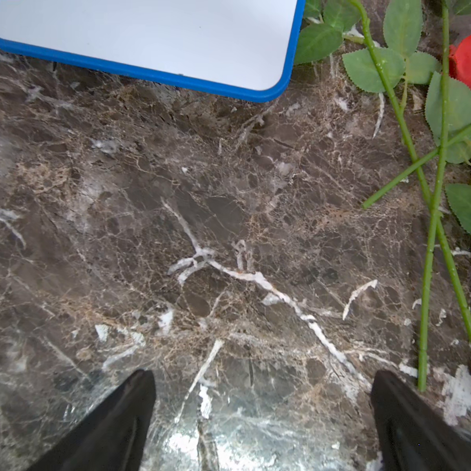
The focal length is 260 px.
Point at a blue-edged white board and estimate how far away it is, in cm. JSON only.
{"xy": [217, 46], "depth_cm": 17.8}
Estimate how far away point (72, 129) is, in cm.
18.4
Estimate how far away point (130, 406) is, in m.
0.077
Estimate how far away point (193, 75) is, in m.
0.174
